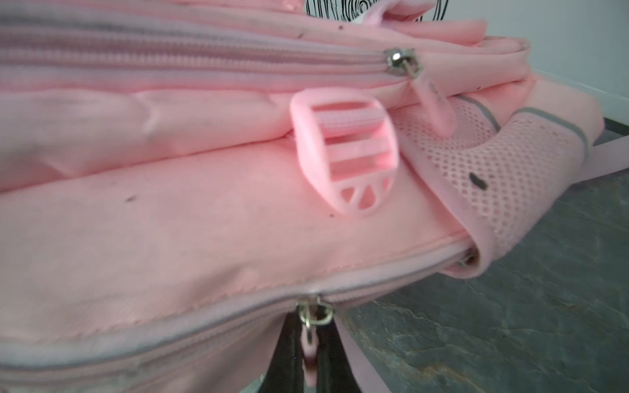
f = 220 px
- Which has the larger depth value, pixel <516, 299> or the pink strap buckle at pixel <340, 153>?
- pixel <516, 299>
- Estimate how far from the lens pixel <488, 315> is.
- roughly 18.0 centimeters
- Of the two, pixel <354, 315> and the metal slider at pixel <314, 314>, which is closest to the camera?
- the metal slider at pixel <314, 314>
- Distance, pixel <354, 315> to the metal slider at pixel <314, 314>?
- roughly 14.6 centimeters
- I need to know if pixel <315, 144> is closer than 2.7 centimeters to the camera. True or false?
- false
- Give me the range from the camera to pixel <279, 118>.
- roughly 7.3 centimeters
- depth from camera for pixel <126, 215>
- roughly 6.1 centimeters
